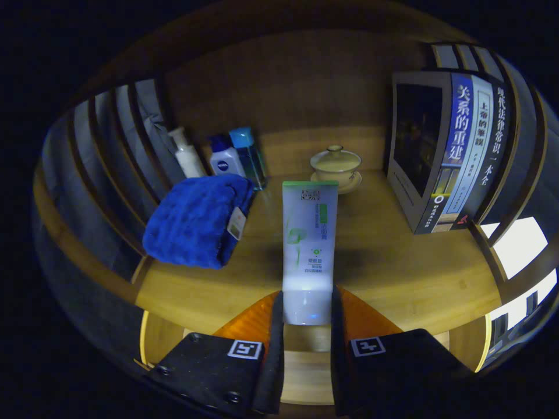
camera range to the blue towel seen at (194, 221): 0.265 m
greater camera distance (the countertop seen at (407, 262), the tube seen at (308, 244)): The countertop
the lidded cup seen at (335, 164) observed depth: 0.290 m
